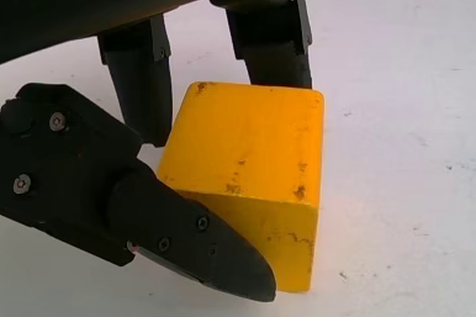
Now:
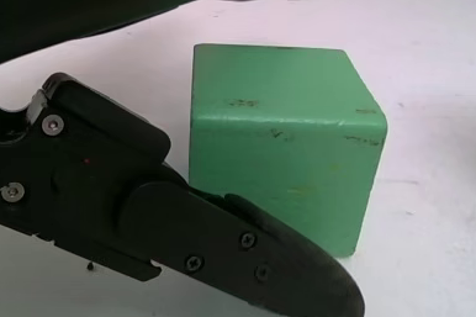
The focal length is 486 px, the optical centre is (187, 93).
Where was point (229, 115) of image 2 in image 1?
moved
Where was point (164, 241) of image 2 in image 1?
on the gripper
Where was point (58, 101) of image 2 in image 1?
on the gripper
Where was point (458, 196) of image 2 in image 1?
out of view
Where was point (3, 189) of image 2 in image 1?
on the gripper
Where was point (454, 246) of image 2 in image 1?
out of view
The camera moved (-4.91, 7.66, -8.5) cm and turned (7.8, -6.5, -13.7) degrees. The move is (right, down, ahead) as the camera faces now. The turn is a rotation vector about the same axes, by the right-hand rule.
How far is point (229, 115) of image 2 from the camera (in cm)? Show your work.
Same point in image 1: it moved, so can't triangulate
Estimated depth ≈ 11.3 cm
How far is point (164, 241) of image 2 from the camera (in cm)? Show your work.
Same point in image 1: it moves with the camera, so can't triangulate
Estimated depth ≈ 9.3 cm
